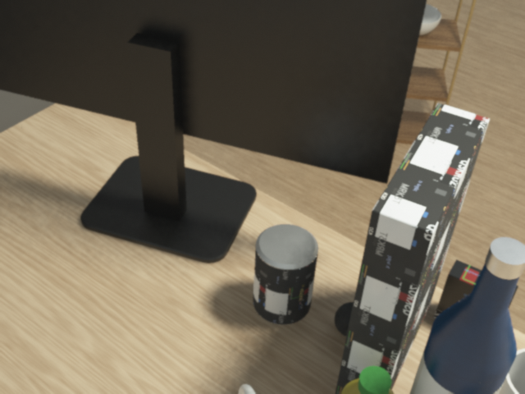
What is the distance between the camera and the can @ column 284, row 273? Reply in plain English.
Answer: 785 mm from the camera.
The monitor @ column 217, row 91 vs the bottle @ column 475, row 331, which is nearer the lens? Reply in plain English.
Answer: The bottle, by the look of it.
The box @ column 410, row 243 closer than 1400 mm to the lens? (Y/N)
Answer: Y.
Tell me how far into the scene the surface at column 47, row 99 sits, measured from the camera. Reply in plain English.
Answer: It's roughly 939 mm from the lens.
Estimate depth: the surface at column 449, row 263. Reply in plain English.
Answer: Approximately 2138 mm.
